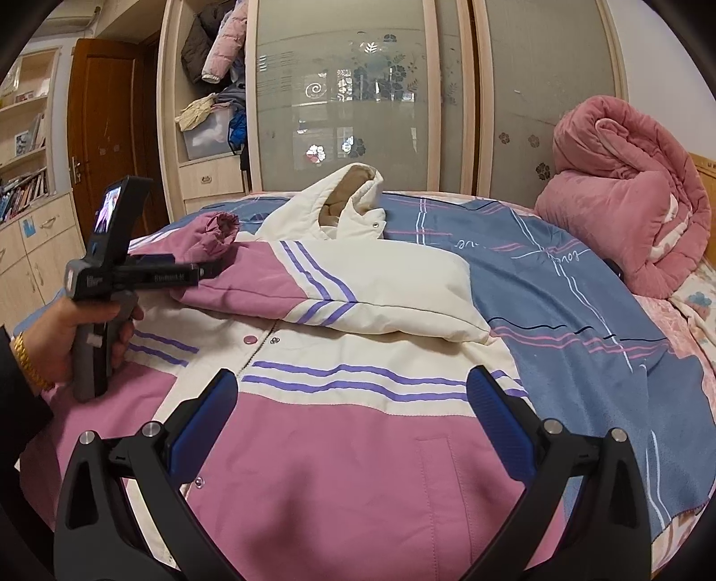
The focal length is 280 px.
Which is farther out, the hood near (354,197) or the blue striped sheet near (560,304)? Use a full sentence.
Between the hood near (354,197) and the blue striped sheet near (560,304), the more distant from the lens is the hood.
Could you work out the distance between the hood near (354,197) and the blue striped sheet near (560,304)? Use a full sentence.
As the crow flies, the hood near (354,197) to the blue striped sheet near (560,304) is 41.3 centimetres.
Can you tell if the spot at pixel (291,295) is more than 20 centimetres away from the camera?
Yes
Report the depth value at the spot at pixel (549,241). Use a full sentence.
The spot at pixel (549,241) is at a depth of 56.6 centimetres.
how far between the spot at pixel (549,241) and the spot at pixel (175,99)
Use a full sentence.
Going straight from the spot at pixel (549,241) to the spot at pixel (175,99) covers 180.7 centimetres.
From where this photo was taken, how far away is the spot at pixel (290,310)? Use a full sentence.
From the lens, the spot at pixel (290,310) is about 27.3 centimetres away.
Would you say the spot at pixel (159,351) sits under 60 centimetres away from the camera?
Yes
